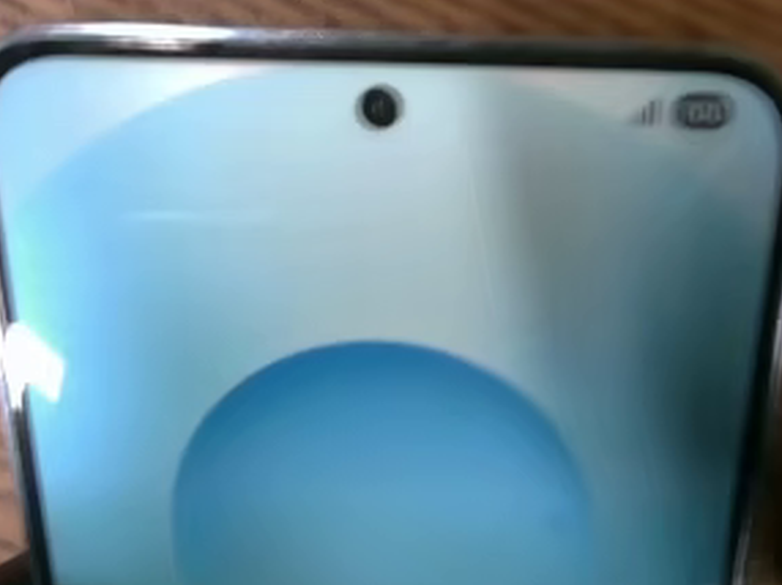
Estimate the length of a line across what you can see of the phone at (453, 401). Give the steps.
True span: about 7.5 cm
Opposite edges: (4, 401), (772, 401)
Apparent span = 772 - 4 = 768 px
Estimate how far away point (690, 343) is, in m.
0.08
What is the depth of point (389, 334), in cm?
8.0
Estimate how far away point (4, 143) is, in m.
0.08
